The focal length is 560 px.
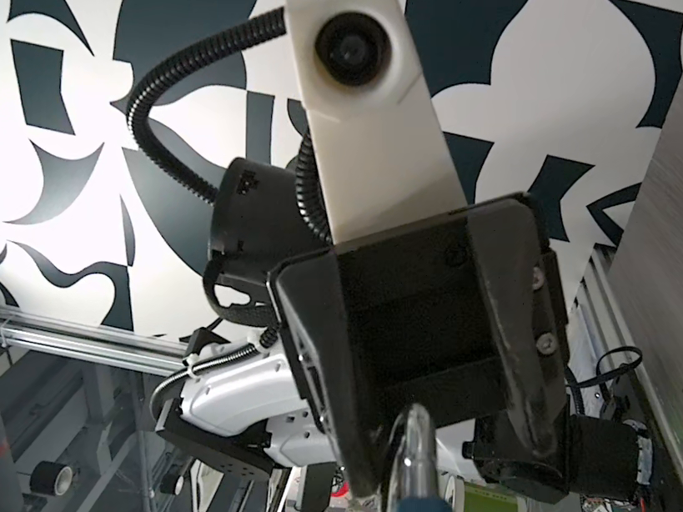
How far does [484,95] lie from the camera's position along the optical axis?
25.51 inches

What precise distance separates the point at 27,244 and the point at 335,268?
0.79 m

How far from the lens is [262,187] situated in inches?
10.78

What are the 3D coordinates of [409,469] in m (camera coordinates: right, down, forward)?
(0.013, 0.037, 0.099)

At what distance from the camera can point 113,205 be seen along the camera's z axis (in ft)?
2.61

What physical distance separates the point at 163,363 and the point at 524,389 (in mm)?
807

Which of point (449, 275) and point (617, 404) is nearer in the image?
point (449, 275)

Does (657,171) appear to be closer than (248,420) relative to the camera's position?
No

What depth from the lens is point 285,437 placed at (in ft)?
1.60

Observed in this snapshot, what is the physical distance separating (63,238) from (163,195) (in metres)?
0.17

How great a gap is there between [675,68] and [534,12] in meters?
0.17

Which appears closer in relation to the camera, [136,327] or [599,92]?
[599,92]

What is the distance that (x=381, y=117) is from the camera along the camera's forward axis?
0.584 feet

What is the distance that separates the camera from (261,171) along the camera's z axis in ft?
0.92

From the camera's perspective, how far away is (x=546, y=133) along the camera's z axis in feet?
2.13

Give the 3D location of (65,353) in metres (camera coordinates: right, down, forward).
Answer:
(-0.404, 0.142, 0.898)

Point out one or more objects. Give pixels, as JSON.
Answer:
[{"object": "black corrugated conduit", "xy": [177, 66]}]

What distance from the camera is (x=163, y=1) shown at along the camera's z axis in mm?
678
